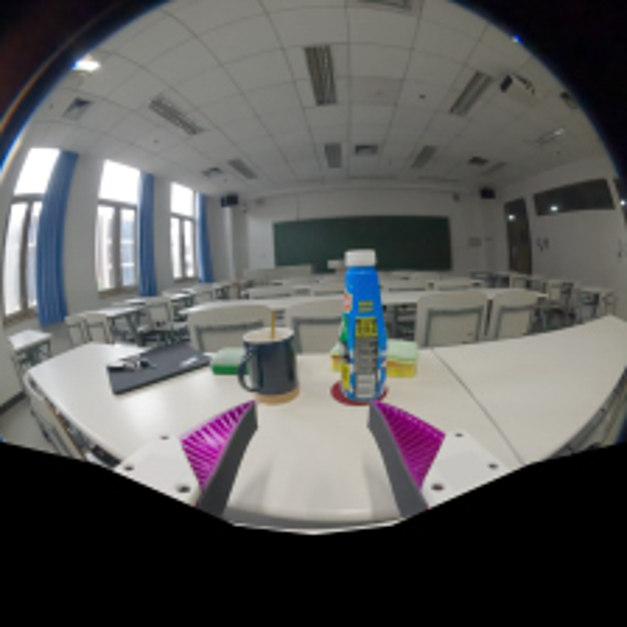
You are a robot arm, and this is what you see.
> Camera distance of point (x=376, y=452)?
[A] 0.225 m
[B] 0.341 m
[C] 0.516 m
[B] 0.341 m
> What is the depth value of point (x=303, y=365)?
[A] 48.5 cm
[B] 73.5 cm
[B] 73.5 cm
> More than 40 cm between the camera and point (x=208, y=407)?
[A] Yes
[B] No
[A] Yes
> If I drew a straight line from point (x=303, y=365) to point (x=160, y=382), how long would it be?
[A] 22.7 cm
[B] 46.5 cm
[B] 46.5 cm
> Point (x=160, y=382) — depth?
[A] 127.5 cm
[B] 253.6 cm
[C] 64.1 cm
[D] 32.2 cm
[C] 64.1 cm
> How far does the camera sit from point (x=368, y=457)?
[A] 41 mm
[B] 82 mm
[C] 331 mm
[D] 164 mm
[C] 331 mm
